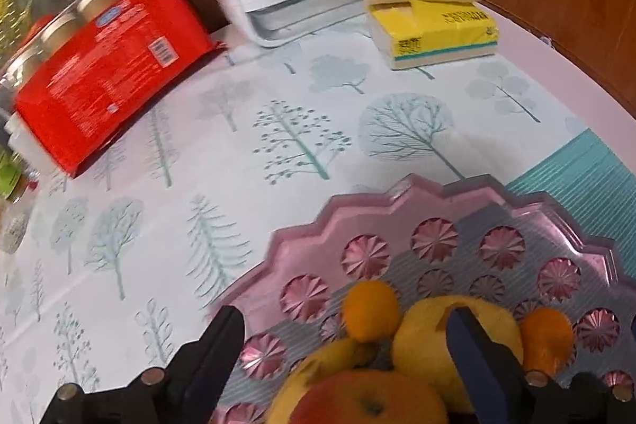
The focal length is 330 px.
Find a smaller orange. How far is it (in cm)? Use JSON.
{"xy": [370, 311], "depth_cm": 16.7}
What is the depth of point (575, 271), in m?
0.156
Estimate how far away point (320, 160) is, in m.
0.285
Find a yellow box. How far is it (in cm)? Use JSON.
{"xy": [415, 34], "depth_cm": 28.8}
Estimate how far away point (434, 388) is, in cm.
12.8
